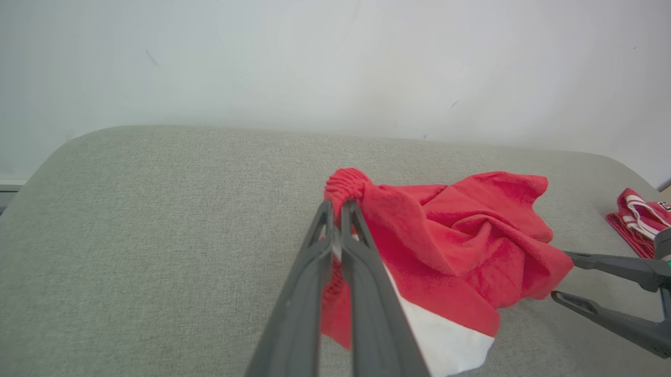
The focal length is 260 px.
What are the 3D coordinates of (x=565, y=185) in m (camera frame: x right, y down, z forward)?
(0.366, -0.004, 0.407)

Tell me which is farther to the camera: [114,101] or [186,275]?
[114,101]

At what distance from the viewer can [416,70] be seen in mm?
490

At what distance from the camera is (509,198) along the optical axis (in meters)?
0.302

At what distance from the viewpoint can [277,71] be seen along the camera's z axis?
0.448 metres

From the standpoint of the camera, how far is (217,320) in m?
0.187

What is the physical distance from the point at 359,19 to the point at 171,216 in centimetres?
39.3

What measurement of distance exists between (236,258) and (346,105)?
1.285 ft

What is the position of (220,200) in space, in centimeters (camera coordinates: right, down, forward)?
(-11.5, 1.2, 25.8)

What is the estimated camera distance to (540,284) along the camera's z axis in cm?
19.8

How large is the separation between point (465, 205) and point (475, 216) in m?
0.020

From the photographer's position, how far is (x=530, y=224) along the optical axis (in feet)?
0.933

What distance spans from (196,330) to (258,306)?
0.044 metres

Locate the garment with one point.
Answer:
[461,237]

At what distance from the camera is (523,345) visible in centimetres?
21.6

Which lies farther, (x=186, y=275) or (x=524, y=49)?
(x=524, y=49)

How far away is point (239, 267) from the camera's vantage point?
215 mm
